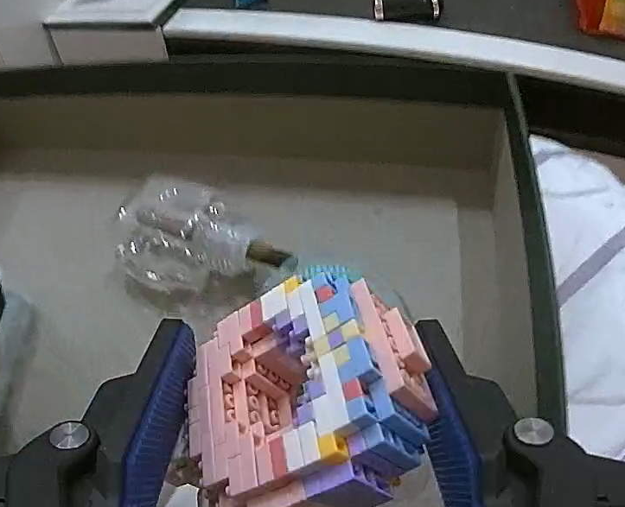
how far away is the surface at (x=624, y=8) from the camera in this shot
The z-distance from the camera to the surface at (x=624, y=8) is 30.5 inches.
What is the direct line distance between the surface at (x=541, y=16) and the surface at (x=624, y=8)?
From the surface at (x=541, y=16) to the surface at (x=624, y=8) it is 6.6 inches.
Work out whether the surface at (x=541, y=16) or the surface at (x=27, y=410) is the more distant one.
Looking at the surface at (x=541, y=16) and the surface at (x=27, y=410), the one further back is the surface at (x=541, y=16).
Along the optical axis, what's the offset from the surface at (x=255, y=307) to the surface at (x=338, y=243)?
Behind the surface at (x=255, y=307), at a greater camera distance, sits the surface at (x=338, y=243), by 4.2 inches.
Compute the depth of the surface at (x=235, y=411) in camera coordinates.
From the lens, the surface at (x=235, y=411) is about 3.9 inches away.
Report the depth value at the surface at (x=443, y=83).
From the viewpoint of this photo, the surface at (x=443, y=83) is 8.1 inches away.
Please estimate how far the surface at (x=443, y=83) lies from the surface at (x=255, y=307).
The distance separating the surface at (x=443, y=83) and the surface at (x=255, y=307) is roughly 5.5 inches.
